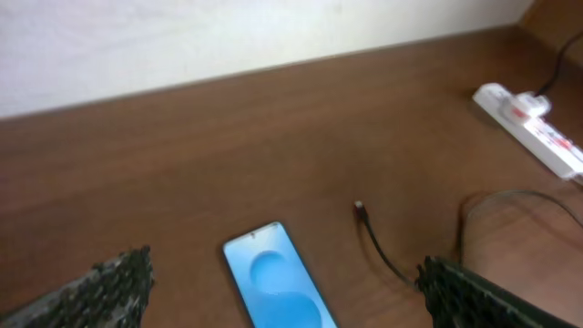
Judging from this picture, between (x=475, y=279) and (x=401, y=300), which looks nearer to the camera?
(x=475, y=279)

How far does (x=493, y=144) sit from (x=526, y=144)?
0.07 meters

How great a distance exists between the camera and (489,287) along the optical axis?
70 mm

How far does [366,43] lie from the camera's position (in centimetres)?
60.1

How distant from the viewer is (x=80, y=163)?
362 mm

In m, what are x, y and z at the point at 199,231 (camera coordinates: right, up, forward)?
(-0.106, -0.076, 0.335)

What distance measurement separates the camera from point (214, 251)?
325 mm

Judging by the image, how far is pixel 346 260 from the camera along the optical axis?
34.2 cm

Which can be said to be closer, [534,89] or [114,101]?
[114,101]

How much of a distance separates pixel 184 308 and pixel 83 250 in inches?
4.90

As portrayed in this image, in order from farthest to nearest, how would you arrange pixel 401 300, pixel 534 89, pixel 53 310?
pixel 534 89, pixel 401 300, pixel 53 310

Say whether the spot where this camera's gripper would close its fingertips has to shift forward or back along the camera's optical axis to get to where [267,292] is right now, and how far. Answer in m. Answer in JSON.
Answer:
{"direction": "forward", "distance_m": 0.206}

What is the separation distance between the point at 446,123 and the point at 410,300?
324mm

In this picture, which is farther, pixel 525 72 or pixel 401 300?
pixel 525 72

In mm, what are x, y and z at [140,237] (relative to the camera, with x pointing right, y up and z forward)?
(-165, -79, 321)

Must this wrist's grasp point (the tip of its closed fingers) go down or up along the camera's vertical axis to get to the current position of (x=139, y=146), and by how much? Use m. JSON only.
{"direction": "up", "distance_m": 0.058}

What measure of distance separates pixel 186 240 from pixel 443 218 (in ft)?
1.08

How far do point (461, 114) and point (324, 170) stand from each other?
12.11 inches

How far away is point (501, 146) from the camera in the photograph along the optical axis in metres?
0.50

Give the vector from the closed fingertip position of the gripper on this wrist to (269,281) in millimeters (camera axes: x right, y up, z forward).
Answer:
(-23, -88, 212)

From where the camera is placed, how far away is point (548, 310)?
1.130 feet

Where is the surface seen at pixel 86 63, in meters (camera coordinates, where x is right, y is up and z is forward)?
(-0.267, 0.132, 0.382)

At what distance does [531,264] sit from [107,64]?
0.62 m

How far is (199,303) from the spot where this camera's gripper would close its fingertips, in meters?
0.24

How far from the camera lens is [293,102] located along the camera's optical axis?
48.5cm

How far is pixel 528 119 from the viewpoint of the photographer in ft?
1.62

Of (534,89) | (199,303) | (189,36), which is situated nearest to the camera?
(199,303)
